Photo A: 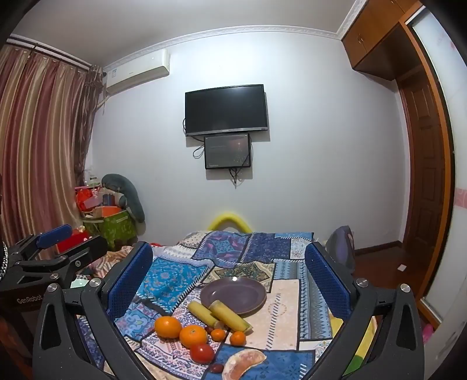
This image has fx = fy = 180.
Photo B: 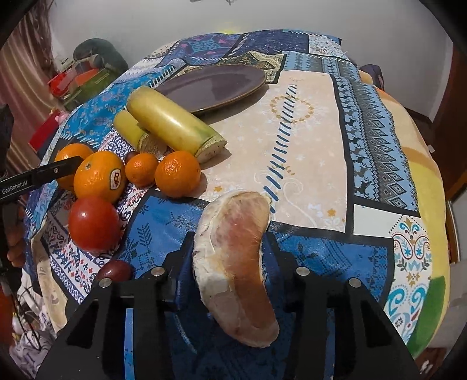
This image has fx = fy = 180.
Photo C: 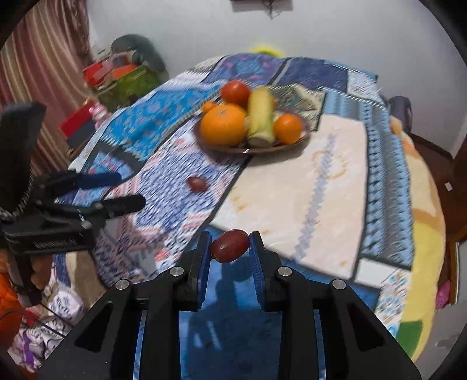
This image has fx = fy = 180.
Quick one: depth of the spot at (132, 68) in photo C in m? Approx. 1.10 m.
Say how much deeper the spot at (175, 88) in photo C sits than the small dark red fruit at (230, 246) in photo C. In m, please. Approx. 0.36 m.
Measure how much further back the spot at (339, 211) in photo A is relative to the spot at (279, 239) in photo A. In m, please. Approx. 0.69 m.
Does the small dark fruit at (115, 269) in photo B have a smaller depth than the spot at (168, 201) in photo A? Yes.
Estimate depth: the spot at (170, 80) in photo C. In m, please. Approx. 0.49 m.
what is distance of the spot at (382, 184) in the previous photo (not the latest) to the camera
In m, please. Approx. 0.12 m.
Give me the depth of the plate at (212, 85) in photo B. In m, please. Approx. 0.26 m.
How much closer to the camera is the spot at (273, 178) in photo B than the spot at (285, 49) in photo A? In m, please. 1.21 m.
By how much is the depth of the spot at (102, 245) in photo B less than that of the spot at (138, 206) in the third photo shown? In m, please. 0.03 m.
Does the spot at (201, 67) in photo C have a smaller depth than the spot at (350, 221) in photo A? Yes.
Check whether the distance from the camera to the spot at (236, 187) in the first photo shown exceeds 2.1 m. No.
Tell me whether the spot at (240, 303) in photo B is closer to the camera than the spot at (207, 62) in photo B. Yes.
